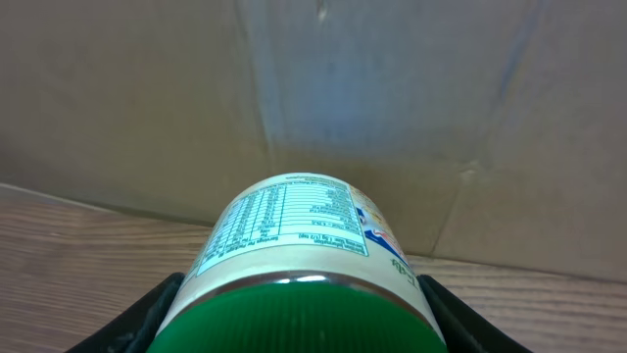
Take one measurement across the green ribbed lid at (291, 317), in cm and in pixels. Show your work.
Physical size ≈ 4.9 cm
Opposite edges: (177, 317), (416, 317)
Apparent size = 416 - 177 = 239 px
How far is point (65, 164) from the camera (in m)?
0.320
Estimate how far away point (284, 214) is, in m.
0.085
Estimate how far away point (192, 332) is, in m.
0.060
